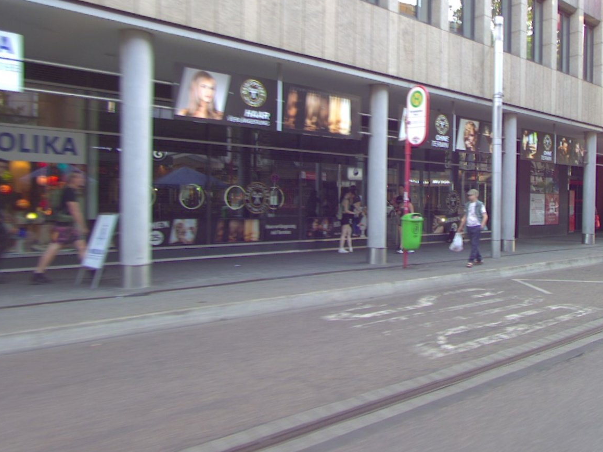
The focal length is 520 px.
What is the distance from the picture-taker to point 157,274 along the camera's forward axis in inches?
375

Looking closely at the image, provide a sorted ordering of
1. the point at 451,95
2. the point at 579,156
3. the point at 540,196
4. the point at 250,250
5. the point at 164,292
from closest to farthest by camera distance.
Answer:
the point at 164,292 → the point at 451,95 → the point at 250,250 → the point at 579,156 → the point at 540,196

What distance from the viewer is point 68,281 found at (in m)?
8.87

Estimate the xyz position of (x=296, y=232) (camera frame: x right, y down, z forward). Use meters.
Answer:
(-0.11, 0.16, 13.82)

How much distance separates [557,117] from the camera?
14809 millimetres

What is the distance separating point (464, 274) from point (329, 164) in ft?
40.4

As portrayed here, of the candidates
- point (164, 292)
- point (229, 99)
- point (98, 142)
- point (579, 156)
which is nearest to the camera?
point (164, 292)

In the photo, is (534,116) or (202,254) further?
(534,116)

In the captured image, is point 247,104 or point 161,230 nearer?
point 247,104

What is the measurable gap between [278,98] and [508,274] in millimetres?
5657

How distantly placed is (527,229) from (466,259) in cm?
957

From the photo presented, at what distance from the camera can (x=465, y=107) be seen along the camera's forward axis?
45.3 ft

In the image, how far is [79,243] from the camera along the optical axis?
30.3ft

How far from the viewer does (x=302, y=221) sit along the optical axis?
45.7 feet

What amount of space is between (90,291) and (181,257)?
4112 millimetres

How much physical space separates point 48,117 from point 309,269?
575 centimetres

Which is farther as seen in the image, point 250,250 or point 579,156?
point 579,156

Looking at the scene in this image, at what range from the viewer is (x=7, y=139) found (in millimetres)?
10193

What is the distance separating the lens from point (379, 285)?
823 centimetres

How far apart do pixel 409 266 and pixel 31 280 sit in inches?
264

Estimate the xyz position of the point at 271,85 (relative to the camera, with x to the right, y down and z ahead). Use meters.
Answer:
(-0.54, -2.52, 9.66)

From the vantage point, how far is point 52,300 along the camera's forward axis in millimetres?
7368

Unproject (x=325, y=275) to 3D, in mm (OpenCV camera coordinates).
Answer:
(447, 844, 9224)
